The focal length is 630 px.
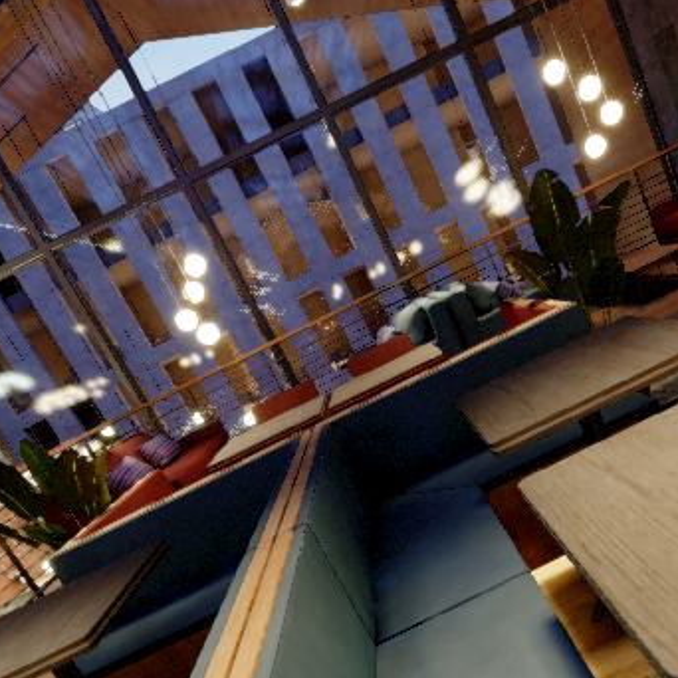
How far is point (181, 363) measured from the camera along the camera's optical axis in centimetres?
3344

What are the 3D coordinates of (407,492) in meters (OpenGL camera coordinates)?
(0.28, -0.62, -2.43)

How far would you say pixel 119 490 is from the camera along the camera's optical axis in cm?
584

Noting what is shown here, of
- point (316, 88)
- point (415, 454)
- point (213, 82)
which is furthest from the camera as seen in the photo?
point (213, 82)

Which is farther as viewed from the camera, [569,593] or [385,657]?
[569,593]

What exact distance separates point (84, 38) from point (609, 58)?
24.7ft

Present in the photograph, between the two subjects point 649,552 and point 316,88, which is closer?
point 649,552

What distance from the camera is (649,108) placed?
8603 mm

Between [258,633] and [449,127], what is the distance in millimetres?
32476

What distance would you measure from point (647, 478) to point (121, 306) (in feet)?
88.1

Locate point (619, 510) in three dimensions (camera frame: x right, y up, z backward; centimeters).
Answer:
(41, -25, -86)

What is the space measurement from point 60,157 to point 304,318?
10.4 m

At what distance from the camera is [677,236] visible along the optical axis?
701 cm

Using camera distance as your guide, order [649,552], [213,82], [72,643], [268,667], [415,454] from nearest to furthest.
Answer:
[649,552], [268,667], [72,643], [415,454], [213,82]

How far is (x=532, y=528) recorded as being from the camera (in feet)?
7.06

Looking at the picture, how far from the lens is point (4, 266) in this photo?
907 centimetres

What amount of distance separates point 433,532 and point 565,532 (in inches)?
43.8

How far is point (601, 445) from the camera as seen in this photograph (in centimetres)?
112

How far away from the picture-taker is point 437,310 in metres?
5.34

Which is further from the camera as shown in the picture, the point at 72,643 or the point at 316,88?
the point at 316,88

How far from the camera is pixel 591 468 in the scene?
1.04 m

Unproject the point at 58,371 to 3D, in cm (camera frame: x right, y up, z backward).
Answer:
(-1353, -197, -3372)

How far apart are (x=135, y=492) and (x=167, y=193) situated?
6.14m
